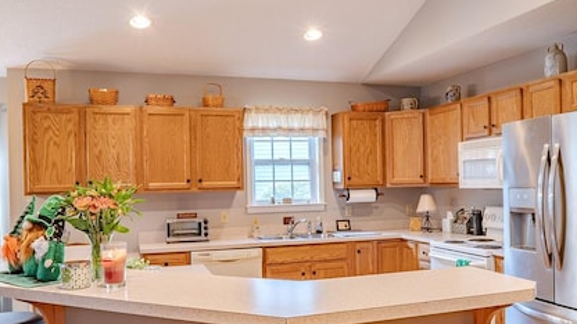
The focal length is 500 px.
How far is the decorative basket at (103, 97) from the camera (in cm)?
451.6
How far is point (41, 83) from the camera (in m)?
4.36
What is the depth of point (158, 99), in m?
4.70
